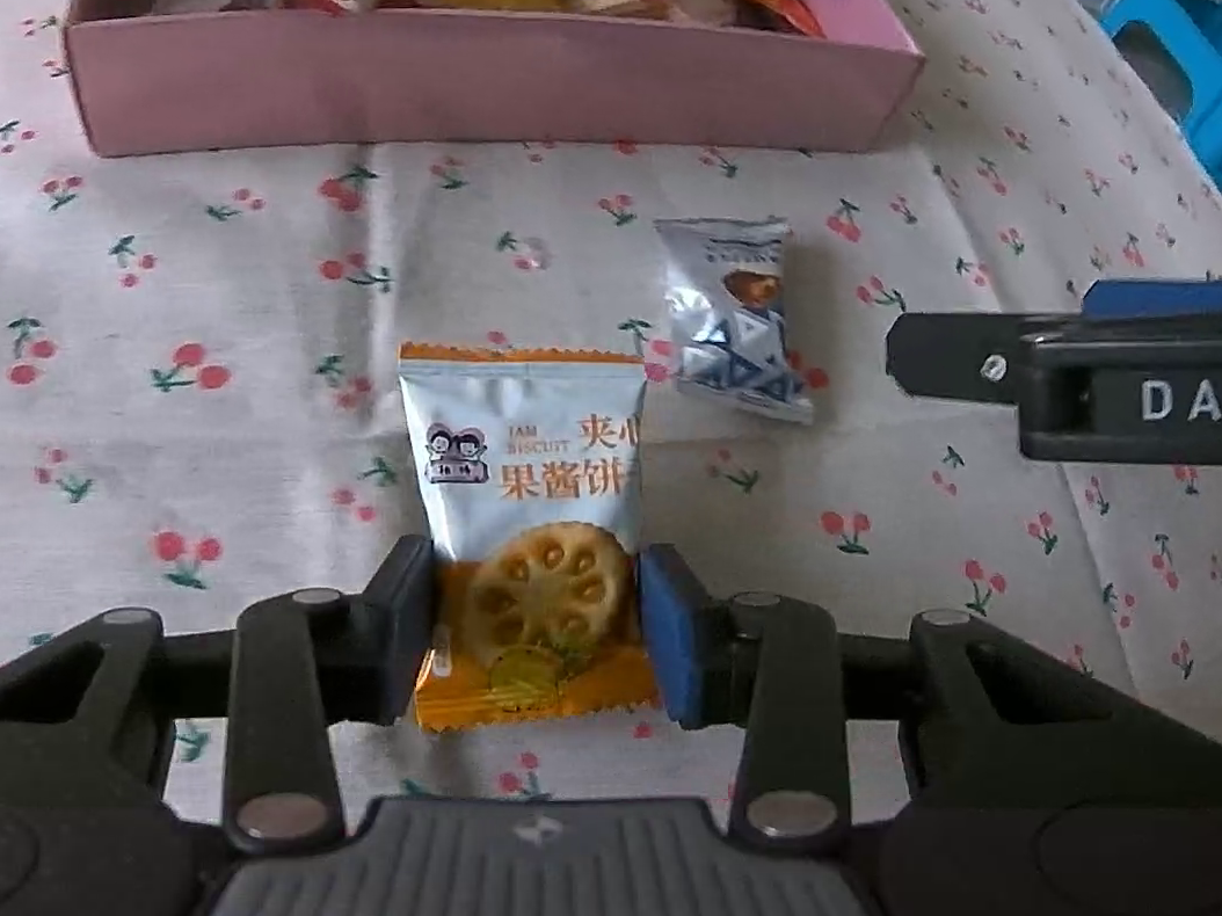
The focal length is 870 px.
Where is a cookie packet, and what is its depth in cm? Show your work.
Location: (526, 441)
Endpoints: (521, 350), (534, 718)
Apparent span = √((534 - 521)² + (718 - 350)²) = 368 px
Real span ≈ 6.9 cm
Distance from the camera = focal length · real span / apparent span = 870 · 6.9 / 368 = 16.3 cm
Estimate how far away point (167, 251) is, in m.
0.195
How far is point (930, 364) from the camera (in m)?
0.176
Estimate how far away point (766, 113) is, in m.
0.252
